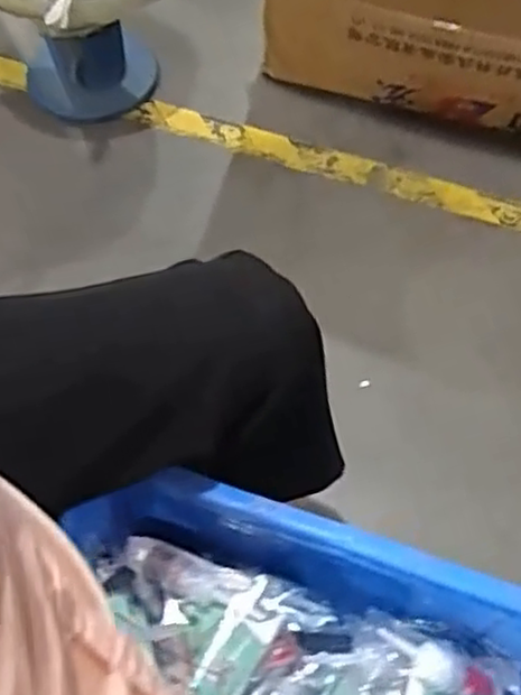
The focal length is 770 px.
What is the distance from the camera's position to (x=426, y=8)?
1045 millimetres

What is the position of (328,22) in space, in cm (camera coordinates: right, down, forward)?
(10.3, -49.5, 113.0)

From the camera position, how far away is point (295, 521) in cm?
58.4

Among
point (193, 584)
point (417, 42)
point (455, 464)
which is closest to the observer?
point (193, 584)

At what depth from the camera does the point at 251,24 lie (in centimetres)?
123.5

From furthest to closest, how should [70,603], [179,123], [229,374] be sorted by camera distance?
[179,123], [229,374], [70,603]

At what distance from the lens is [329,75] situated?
1216 mm

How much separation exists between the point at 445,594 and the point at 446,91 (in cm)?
81.7

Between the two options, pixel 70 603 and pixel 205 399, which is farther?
pixel 205 399

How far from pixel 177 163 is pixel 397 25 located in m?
0.398

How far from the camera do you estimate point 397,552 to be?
0.569m

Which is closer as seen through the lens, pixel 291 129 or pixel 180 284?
pixel 180 284

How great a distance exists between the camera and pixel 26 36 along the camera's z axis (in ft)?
4.668

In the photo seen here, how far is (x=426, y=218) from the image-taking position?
1132 millimetres

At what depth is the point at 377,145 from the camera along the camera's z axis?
1.273 m

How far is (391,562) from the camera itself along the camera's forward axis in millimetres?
573

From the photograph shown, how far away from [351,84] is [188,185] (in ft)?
1.023

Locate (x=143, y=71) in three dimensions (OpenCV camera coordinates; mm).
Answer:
(-196, -463, 1278)

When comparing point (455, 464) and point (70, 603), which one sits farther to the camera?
point (455, 464)

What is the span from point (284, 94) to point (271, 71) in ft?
0.148

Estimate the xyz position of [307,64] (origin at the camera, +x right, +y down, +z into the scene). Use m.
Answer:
(0.075, -0.462, 1.221)

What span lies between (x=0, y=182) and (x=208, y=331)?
0.601m

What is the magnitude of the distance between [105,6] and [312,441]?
0.701 meters
